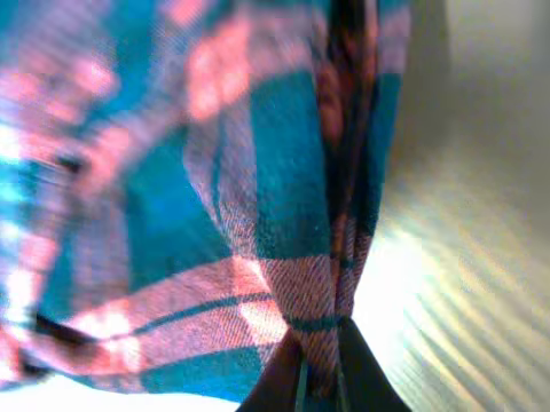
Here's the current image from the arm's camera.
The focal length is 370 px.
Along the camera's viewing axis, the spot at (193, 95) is 18.1 cm out.
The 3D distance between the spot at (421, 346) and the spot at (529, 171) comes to 9.5 cm.
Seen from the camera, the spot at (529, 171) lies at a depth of 15.0 cm.
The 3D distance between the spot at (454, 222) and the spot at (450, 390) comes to 8.3 cm.
